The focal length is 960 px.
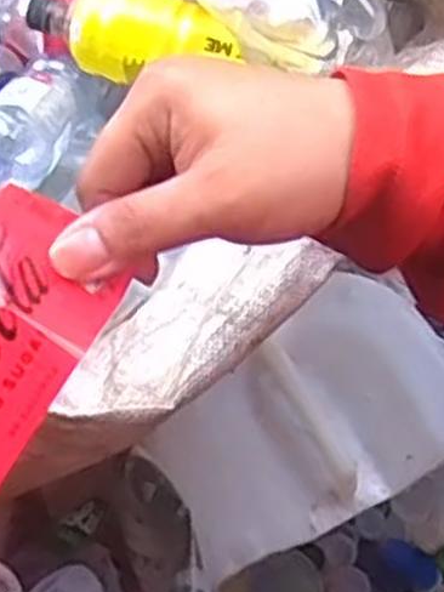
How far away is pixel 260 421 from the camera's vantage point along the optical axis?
70.0 cm

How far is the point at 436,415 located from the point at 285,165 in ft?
1.444

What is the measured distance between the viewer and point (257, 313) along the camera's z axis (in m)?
0.439

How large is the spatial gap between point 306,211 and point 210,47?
46.9cm

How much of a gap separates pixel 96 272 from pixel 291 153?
0.219ft

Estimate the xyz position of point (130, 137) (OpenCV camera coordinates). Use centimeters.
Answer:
(-2.8, -5.0, 29.8)

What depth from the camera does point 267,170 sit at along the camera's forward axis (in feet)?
0.918

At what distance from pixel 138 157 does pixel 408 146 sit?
0.084 m

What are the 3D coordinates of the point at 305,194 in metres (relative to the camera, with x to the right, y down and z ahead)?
(0.025, -0.031, 0.286)

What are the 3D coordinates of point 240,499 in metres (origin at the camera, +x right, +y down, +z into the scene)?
(0.013, 0.136, 0.661)

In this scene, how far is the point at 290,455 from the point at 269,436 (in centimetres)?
2.0

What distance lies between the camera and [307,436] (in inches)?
27.37

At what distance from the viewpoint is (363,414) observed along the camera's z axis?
2.283 feet

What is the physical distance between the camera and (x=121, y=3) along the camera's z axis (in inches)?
29.37

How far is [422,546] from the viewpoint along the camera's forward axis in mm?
972

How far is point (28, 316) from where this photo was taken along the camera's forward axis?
26.9cm

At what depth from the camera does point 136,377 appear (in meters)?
0.501

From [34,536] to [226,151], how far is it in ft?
1.550
